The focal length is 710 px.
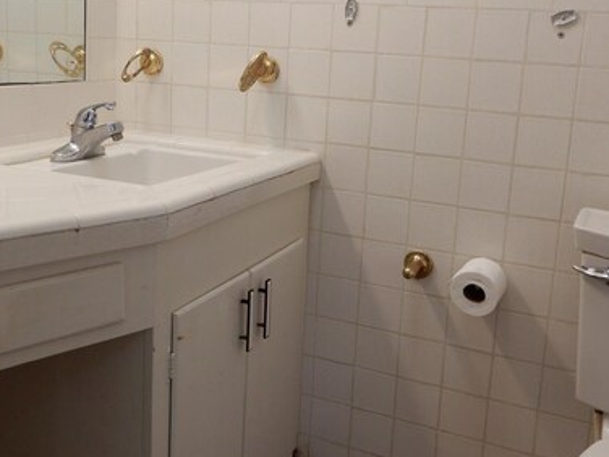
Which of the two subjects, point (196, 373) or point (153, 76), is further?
point (153, 76)

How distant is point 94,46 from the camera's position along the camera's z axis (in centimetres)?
180

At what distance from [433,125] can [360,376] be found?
0.65 meters

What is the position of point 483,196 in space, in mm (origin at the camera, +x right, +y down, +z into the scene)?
(396, -71, 1589)

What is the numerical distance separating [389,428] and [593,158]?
81 centimetres

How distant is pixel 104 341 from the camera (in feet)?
3.92

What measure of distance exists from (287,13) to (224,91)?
0.25m

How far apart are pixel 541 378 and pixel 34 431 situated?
106cm

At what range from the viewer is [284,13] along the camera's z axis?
5.49ft

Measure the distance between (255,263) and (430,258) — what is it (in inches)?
16.7

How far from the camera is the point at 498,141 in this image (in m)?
1.55

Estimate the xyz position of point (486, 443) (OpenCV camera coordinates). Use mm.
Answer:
(424, 497, 1713)

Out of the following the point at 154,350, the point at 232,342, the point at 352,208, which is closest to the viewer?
the point at 154,350

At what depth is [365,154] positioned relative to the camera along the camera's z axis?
1.67 m

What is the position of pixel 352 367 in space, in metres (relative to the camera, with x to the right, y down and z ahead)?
(0.12, 0.34, 1.81)

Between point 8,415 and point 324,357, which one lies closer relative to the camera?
point 8,415

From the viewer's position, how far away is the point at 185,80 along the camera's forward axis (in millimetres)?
1810

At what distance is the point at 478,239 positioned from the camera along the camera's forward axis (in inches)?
63.6

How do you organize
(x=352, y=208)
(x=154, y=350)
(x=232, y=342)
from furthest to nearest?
(x=352, y=208)
(x=232, y=342)
(x=154, y=350)

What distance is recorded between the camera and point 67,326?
1.06m

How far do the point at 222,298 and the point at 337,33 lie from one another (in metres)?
0.68

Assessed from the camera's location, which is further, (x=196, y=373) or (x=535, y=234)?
(x=535, y=234)

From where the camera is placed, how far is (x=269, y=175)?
1.44 metres
